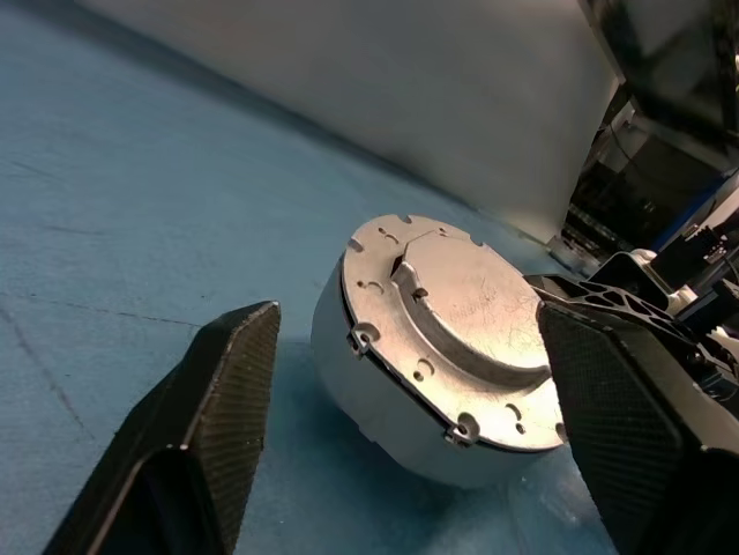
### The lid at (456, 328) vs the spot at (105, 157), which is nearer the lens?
the lid at (456, 328)

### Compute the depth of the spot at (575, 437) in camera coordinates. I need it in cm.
9 centimeters

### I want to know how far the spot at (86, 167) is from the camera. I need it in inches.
9 inches

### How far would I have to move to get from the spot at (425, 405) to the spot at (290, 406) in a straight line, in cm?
6 centimeters

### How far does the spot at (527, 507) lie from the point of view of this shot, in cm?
19 centimeters

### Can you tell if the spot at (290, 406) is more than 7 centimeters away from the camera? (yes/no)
yes

